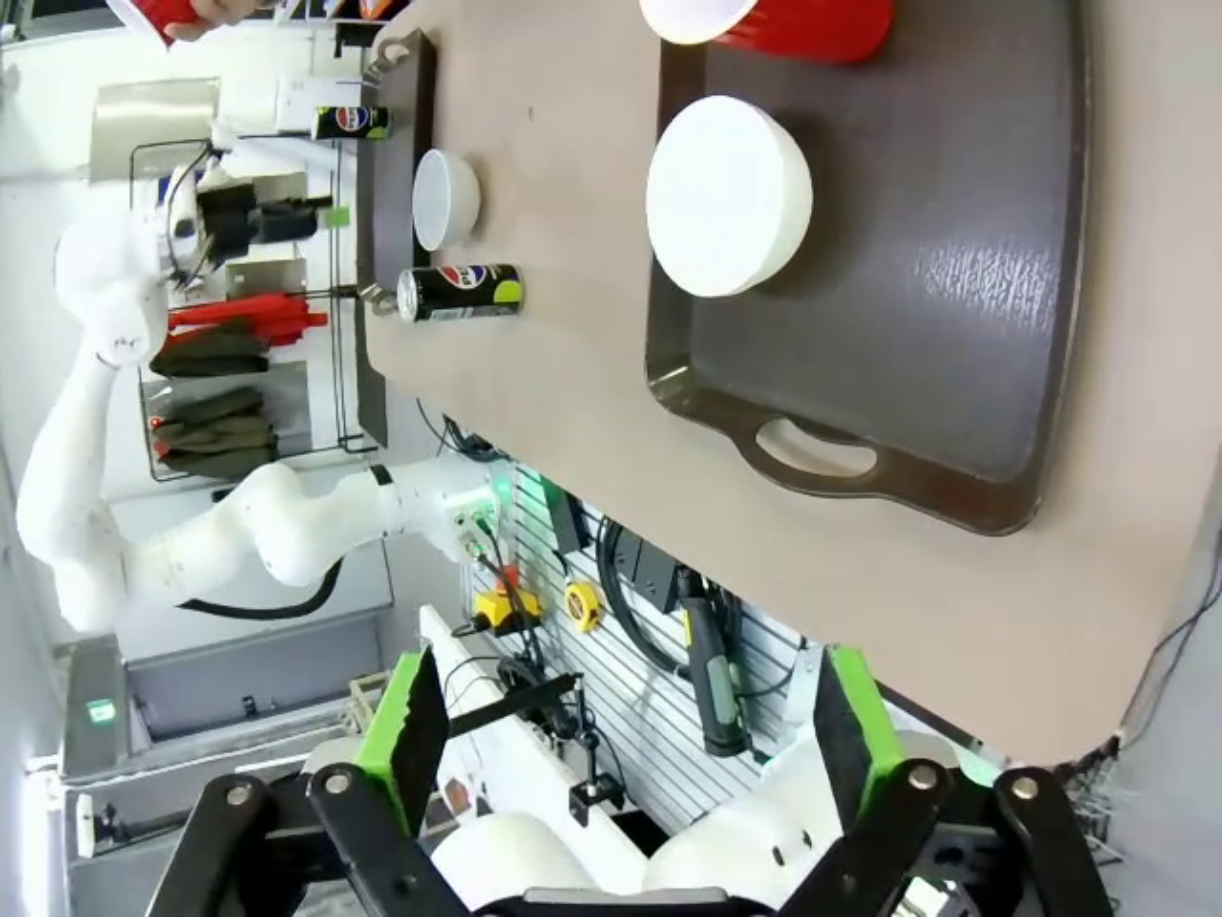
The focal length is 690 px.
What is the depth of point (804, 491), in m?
0.369
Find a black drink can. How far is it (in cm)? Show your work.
Position in the image: (472, 291)
Edges: (397, 296), (521, 288)
Span in pixels = √((521 - 397)² + (296 - 288)²) = 124 px
True span ≈ 12.0 cm
Distance from the camera = focal length × true span / span in pixels = 690 × 12.0 / 124 = 66.8 cm
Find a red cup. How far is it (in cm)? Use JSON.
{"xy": [821, 29], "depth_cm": 27.3}
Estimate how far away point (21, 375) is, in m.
3.074
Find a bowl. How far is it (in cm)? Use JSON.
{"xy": [447, 186], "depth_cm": 66.3}
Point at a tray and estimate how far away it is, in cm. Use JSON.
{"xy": [909, 339], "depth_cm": 33.4}
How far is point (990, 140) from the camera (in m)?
0.270
